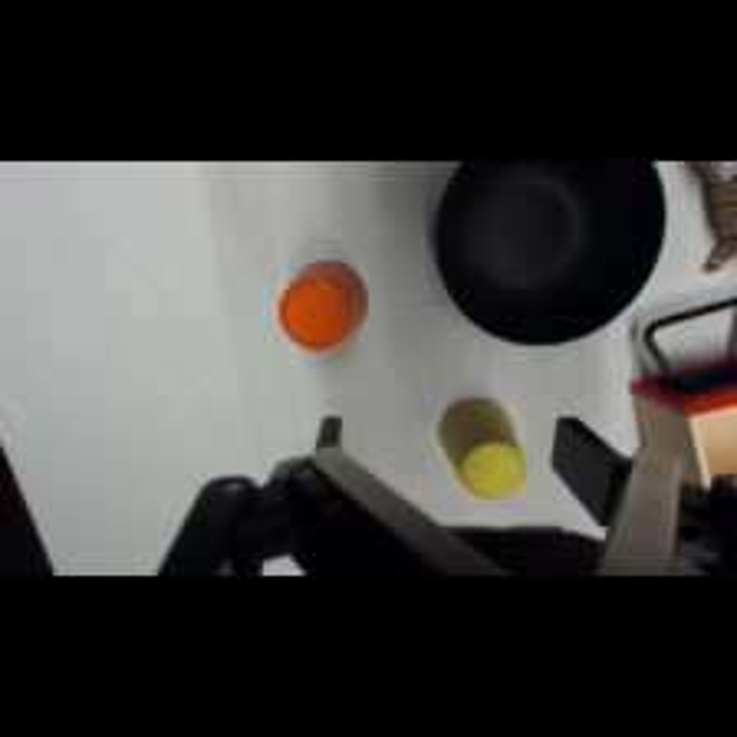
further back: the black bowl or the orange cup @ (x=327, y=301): black bowl
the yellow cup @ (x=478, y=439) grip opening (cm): 6.3
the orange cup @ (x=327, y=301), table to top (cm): 8.4
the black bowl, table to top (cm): 5.8
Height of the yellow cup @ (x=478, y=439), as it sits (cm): 8.3
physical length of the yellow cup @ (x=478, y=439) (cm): 9.7
